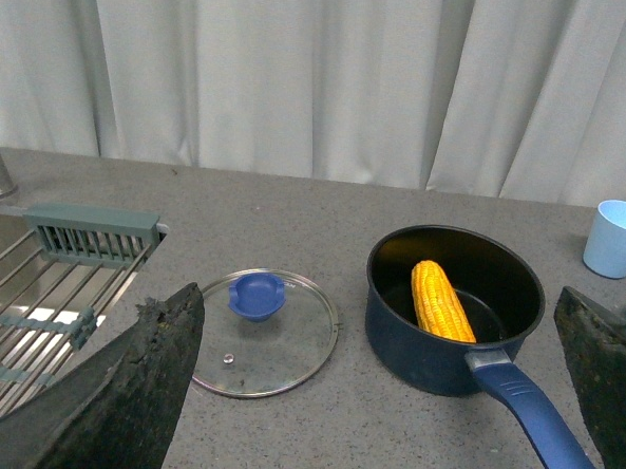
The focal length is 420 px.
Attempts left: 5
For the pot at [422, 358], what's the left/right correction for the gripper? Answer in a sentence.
I need to move sideways to line up with the pot at [422, 358], and the move is 6.5cm right.
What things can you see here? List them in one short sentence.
There is a dark blue pot with a corn cob in it, a round lid with a blue knob, a dish rack, a light blue cup and two dark gripper fingers.
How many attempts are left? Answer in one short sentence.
There are 5 attempts left.
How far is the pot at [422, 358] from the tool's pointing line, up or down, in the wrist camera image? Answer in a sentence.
For the arm to point straight at the pot at [422, 358], its up/down shift in the gripper's own frame is 22.2cm down.
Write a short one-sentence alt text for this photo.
A robot gripper's view of a countertop with an open pot, its lid lying beside it, and a rack on the left.
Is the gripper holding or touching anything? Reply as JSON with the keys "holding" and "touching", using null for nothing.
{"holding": null, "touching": null}
